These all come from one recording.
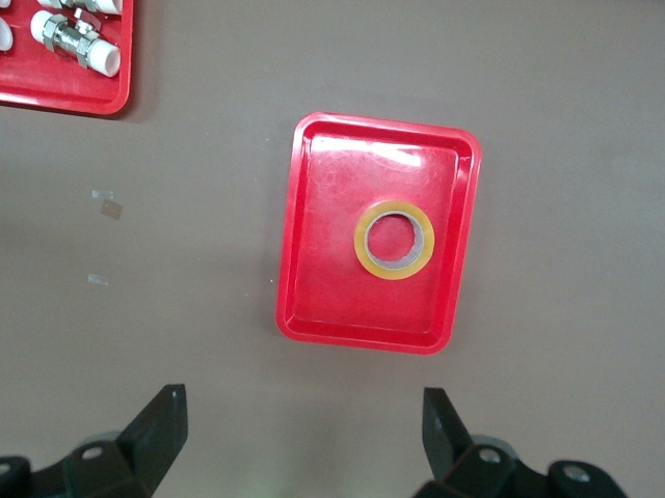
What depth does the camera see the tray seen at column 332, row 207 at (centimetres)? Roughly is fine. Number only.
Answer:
60
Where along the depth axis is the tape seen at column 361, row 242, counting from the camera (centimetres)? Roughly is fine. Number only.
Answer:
57
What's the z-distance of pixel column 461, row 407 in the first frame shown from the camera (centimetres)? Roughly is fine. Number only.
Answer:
65
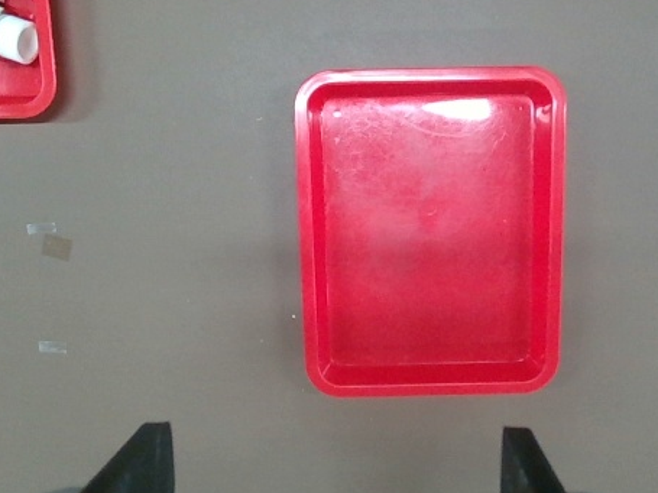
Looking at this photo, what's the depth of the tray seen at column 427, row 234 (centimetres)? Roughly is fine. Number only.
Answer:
58
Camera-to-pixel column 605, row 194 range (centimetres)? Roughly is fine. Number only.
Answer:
56
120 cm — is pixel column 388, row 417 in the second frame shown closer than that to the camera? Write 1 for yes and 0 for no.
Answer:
1
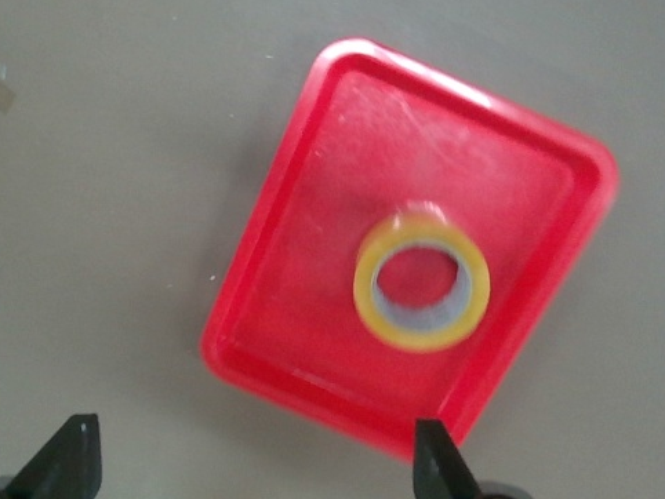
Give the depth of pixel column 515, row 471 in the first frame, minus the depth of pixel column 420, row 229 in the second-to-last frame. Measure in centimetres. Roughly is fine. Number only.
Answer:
-48
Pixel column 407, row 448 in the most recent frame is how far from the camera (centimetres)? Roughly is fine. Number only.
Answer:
52
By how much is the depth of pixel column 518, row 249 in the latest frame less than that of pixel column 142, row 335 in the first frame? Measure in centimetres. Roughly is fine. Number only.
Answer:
15
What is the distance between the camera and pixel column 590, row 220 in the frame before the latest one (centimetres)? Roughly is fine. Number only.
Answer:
56
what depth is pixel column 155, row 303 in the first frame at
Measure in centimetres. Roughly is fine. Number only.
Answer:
63
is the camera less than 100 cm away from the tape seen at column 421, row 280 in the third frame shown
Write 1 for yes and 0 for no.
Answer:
1
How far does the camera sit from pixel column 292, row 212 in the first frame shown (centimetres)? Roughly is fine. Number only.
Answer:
57
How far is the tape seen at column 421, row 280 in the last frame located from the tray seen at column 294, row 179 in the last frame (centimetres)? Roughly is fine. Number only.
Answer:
15
